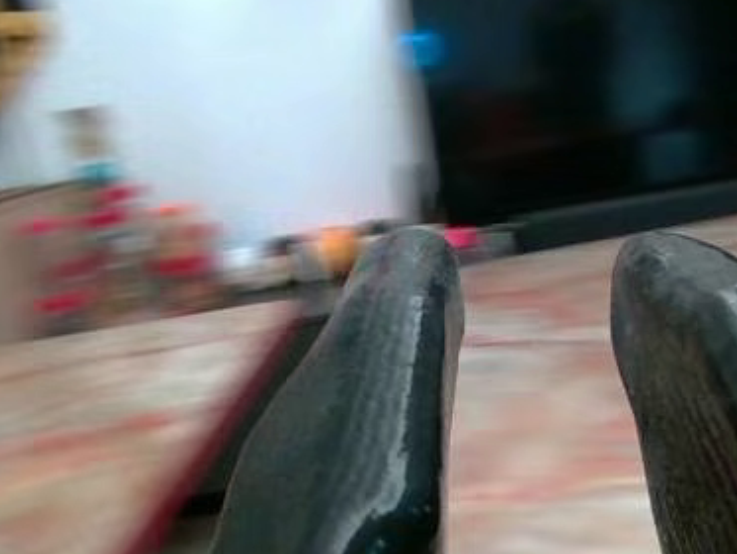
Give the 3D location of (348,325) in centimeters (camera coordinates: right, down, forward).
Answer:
(-0.2, 0.4, 7.3)

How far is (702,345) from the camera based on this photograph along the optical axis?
69 mm

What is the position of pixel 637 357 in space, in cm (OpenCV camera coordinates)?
(3.0, 0.9, 8.8)

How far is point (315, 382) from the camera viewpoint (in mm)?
66

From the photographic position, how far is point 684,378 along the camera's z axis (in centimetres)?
7.2

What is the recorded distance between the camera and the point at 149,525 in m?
0.51

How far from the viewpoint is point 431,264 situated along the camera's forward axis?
8.5cm

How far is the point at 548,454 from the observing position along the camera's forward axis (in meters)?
0.46

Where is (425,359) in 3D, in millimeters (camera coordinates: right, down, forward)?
(5, 7, 68)

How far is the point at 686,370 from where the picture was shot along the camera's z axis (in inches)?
2.81

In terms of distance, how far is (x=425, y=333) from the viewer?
2.81 inches

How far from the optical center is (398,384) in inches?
2.51
